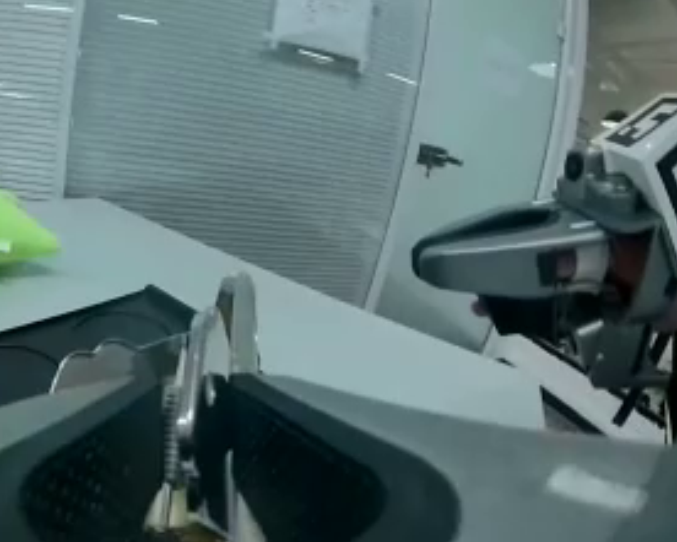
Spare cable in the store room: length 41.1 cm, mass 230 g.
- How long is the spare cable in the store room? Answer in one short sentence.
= The spare cable is 41.1 cm long.
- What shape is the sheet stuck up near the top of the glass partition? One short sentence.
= It's roughly rectangular.
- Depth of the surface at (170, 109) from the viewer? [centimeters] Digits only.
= 81.6
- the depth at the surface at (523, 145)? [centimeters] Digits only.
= 157.2
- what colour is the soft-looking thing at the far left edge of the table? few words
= bright lime green
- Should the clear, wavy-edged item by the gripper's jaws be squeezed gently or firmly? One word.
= Gently
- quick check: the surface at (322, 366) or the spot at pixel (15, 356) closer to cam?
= spot at pixel (15, 356)
